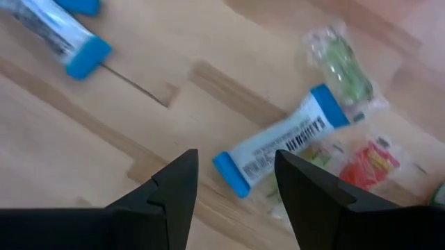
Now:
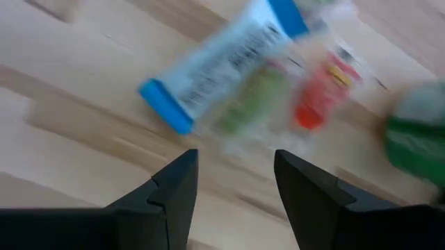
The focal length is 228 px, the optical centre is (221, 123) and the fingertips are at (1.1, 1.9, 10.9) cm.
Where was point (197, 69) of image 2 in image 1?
[258, 147]
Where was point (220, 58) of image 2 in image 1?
[277, 141]
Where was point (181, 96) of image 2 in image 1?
[243, 166]
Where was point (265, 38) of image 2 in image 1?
[313, 128]
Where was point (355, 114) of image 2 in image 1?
[397, 196]
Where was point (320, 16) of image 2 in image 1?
[360, 109]
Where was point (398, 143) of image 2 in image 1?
out of view
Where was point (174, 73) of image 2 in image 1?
[240, 149]
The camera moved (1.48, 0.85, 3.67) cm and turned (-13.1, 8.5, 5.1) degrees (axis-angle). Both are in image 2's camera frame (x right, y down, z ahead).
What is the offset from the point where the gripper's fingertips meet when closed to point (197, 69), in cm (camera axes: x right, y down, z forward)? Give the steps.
Same point in image 1: (258, 147)
Lens distortion: small
Corrected for the turn = (258, 147) rotated by (13.1, -8.5, -5.1) degrees = (223, 93)
Parallax in x = 223 − 197 = 26 px
Pixels from centre = 223 − 221 = 2 px
Depth = (focal length × move right − pixels from centre × move ahead) / parallax = (228 × 1.48 − 2 × 3.67) / 26 = (337.44 − 7.34) / 26 = 330.1 / 26 = 12.7 cm
Right of the camera = (x − centre x) × depth / focal length = (197 − 221) × 12.7 / 228 = -1.3 cm
Down from the camera = (y − centre y) × depth / focal length = (69 − 123) × 12.7 / 228 = -3.0 cm
From the fingertips = (right, down, depth) − fingertips = (-1.3, -3.0, 12.7) − (1.1, 1.9, 10.9) = (-2.4, -4.9, 1.8) cm
If I closed now, would that point be between the fingertips? no
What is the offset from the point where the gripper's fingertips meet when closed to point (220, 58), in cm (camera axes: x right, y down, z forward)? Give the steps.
Same point in image 1: (277, 141)
Lens distortion: small
Corrected for the turn = (277, 141) rotated by (13.1, -8.5, -5.1) degrees = (241, 85)
Parallax in y = 85 − 58 = 27 px
Pixels from centre = 85 − 123 = -38 px
Depth = (focal length × move down − pixels from centre × move ahead) / parallax = (228 × 0.85 − (-38) × 3.67) / 27 = (193.8 − (-139.46)) / 27 = 333.26 / 27 = 12.3 cm
Right of the camera = (x − centre x) × depth / focal length = (220 − 221) × 12.3 / 228 = -0.1 cm
Down from the camera = (y − centre y) × depth / focal length = (58 − 123) × 12.3 / 228 = -3.5 cm
From the fingertips = (right, down, depth) − fingertips = (-0.1, -3.5, 12.3) − (1.1, 1.9, 10.9) = (-1.2, -5.4, 1.4) cm
If I closed now, would that point be between the fingertips? no
